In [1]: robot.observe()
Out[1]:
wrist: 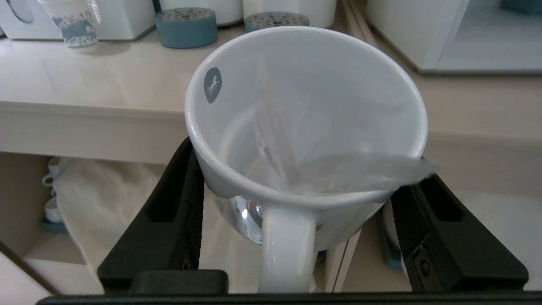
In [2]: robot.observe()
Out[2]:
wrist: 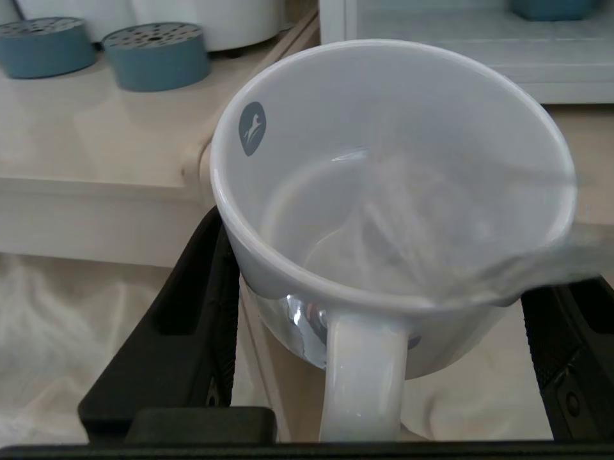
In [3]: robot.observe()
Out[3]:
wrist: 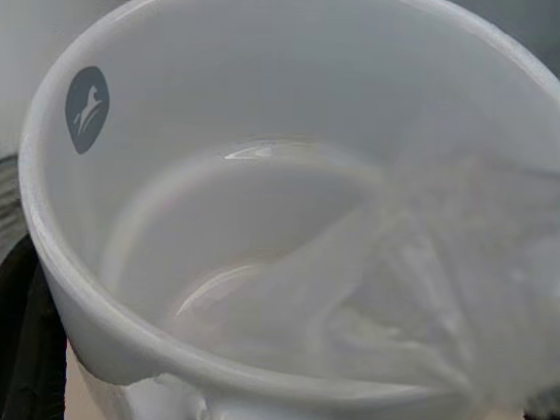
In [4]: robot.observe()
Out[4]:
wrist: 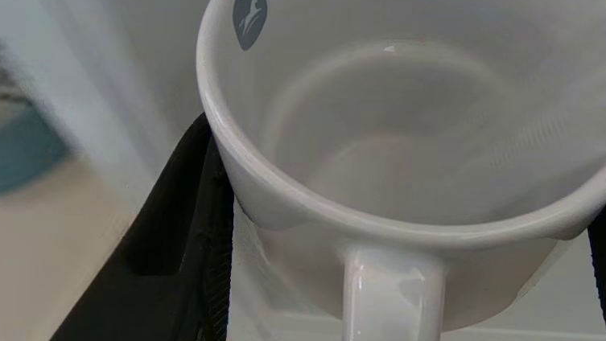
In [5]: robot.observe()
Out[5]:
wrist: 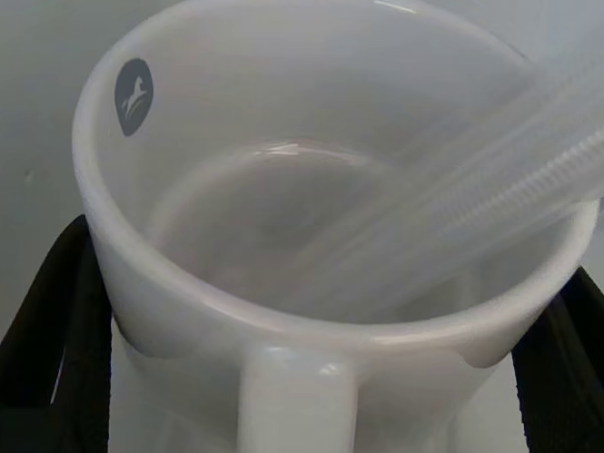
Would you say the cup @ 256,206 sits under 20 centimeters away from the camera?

Yes

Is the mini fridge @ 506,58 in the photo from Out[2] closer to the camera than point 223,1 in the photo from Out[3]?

No

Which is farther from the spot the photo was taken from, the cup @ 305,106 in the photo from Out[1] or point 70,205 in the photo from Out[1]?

Point 70,205 in the photo from Out[1]

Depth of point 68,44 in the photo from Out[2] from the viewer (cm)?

57.0 centimeters

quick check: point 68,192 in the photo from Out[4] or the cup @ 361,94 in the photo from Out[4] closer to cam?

The cup @ 361,94 in the photo from Out[4]

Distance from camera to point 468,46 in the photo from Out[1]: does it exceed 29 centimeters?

Yes

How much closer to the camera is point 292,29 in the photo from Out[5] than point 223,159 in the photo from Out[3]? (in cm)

2.3 centimeters

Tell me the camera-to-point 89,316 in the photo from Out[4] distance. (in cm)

7.5 centimeters

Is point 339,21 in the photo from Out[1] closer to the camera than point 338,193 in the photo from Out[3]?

No

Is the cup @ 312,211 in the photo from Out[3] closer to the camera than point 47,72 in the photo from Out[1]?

Yes

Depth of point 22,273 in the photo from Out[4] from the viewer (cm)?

35.0 centimeters

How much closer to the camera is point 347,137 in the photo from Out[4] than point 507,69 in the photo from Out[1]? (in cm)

27.6 centimeters

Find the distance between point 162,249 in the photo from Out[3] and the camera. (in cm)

13.3 centimeters

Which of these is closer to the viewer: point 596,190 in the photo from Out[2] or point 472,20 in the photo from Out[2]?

Point 596,190 in the photo from Out[2]

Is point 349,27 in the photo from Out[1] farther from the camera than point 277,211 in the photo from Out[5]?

Yes

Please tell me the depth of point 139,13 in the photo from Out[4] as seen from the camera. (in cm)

13.7 centimeters

